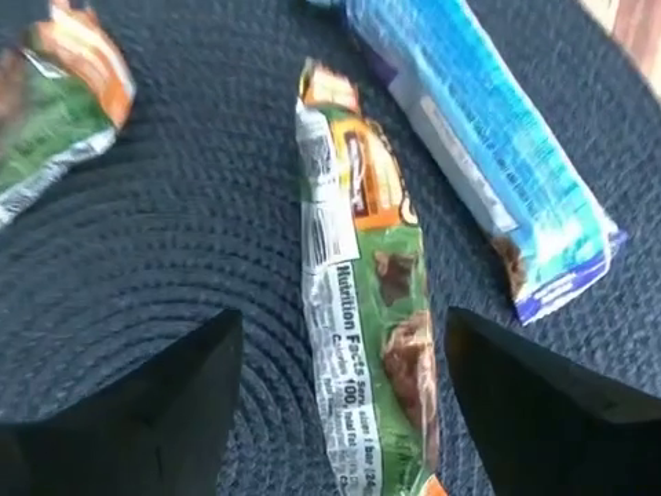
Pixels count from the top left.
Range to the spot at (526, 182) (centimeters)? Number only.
11.7
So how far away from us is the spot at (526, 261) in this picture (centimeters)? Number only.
12.2
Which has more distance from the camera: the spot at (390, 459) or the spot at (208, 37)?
spot at (208, 37)
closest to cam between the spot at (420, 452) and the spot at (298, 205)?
spot at (420, 452)
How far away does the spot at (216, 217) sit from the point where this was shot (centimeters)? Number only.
13.1
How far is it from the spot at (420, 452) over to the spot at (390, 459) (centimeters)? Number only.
0.7
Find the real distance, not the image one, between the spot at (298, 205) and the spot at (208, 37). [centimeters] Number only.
5.7
